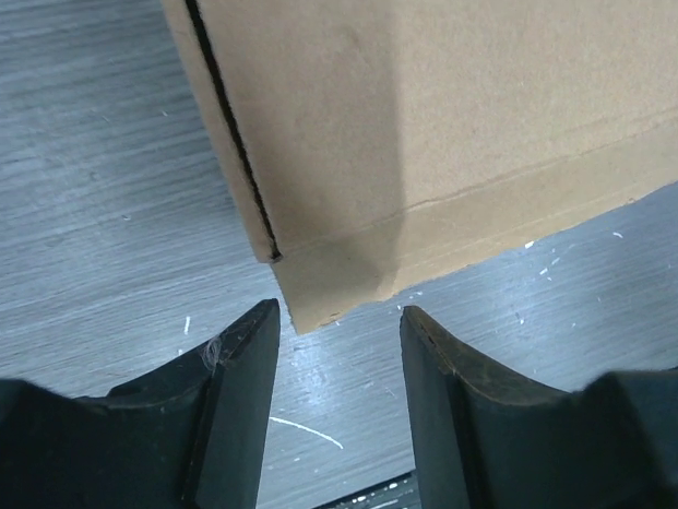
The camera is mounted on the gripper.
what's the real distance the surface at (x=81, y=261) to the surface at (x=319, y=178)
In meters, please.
0.115 m

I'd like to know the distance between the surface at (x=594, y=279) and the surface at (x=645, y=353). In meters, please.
0.134 m

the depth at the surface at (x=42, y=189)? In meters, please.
0.147 m

